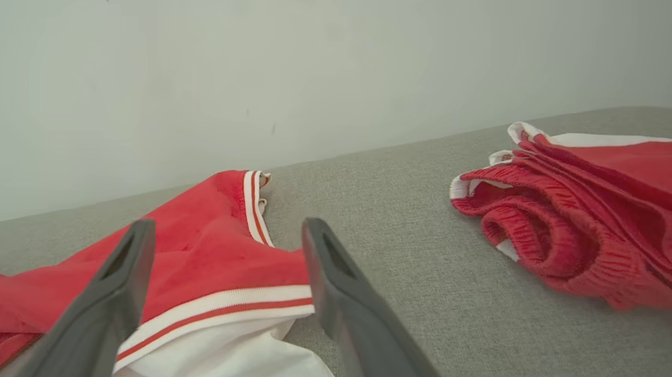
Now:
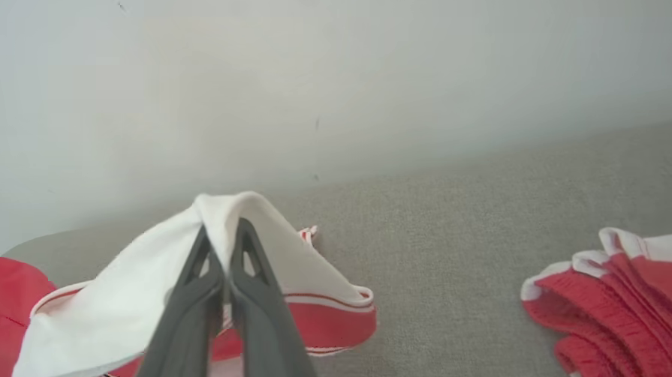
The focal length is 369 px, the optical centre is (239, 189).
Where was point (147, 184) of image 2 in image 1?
[103, 182]
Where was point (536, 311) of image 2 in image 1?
[463, 205]
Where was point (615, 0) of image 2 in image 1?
[513, 25]
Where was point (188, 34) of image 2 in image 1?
[163, 28]
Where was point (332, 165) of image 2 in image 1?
[285, 167]
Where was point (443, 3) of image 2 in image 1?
[380, 18]
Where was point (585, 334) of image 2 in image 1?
[504, 201]
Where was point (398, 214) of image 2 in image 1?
[344, 170]
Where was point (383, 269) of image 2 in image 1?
[331, 201]
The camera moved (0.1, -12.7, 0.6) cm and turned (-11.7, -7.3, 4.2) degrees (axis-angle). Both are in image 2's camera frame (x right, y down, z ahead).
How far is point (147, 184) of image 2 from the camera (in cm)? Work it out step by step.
In image 1: (103, 182)
Lens distortion: small
Corrected for the turn = (103, 182) rotated by (11.7, 7.3, -4.2) degrees = (149, 115)
Parallax in y = 115 - 184 = -69 px
Pixels from centre = 115 - 189 = -74 px
Depth = (focal length * move down - pixels from centre * move ahead) / parallax = (369 * (-12.7) - (-74) * 0.6) / (-69) = (-4686.3 - (-44.4)) / (-69) = -4641.9 / (-69) = 67.3 cm
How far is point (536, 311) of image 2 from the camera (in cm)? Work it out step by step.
In image 1: (463, 205)
Lens distortion: too large to triangulate
Estimated depth: about 22.3 cm
